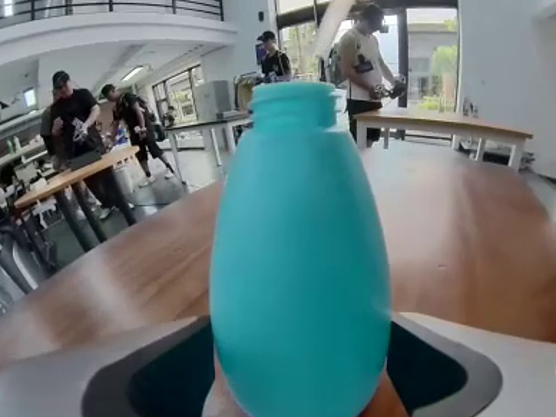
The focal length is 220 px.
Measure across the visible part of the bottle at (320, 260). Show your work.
Actual size ≈ 7.4 cm
Endpoints: (212, 260), (386, 260)
Size in the image = 386 - 212 = 174 px
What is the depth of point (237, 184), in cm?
8.3
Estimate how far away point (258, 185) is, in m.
0.078
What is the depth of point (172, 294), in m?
0.172
